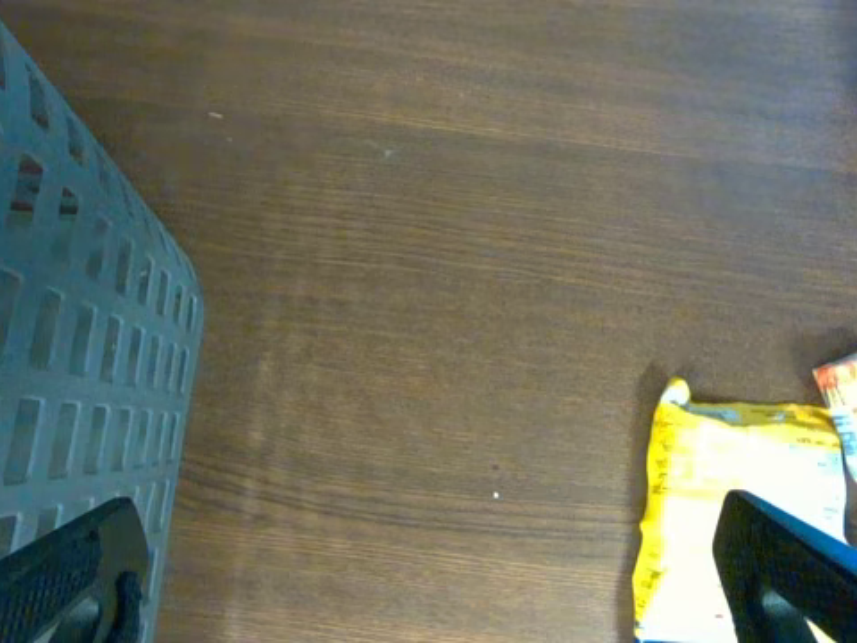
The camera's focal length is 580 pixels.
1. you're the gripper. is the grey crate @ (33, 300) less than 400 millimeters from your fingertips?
Yes.
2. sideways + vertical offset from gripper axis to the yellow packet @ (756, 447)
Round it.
Right 19 centimeters, down 15 centimeters.
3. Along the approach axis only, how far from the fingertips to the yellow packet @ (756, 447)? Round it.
Roughly 21 centimeters.
